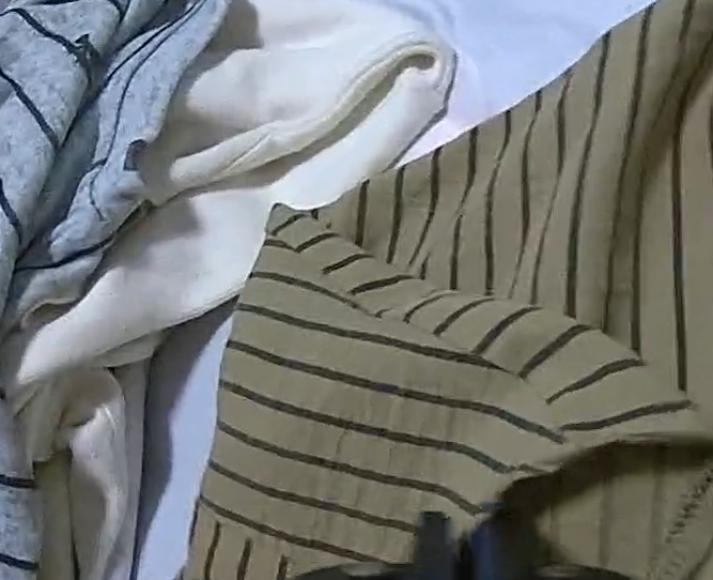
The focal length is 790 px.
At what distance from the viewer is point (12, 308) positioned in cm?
23.2

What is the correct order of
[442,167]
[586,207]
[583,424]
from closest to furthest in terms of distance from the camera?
[583,424], [586,207], [442,167]

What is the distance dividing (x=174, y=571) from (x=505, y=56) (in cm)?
19.5

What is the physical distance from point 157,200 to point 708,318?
0.18 metres

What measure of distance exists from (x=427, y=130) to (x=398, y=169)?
25 mm

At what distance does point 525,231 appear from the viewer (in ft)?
0.64

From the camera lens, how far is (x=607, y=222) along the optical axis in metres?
0.18

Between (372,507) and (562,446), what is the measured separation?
0.166 ft

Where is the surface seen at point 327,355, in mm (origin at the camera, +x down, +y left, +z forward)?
(16, 7, 196)

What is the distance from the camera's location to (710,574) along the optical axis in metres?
0.15

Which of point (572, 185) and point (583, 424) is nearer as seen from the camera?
point (583, 424)

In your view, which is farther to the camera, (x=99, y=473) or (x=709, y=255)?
(x=99, y=473)

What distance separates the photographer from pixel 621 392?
0.15 m

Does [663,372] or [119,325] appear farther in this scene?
[119,325]

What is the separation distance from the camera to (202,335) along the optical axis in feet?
0.89

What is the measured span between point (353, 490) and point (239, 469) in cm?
3.5

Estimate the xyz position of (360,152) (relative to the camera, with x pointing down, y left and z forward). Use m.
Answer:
(-0.044, -0.001, 0.257)

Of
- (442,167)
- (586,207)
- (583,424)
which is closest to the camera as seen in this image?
(583,424)

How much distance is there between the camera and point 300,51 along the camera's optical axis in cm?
28.0

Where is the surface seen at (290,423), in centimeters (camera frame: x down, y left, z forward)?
(3.3, 1.7, 19.7)

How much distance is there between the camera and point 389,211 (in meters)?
0.23

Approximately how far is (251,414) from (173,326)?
0.07 meters

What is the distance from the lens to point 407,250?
22.4 centimetres
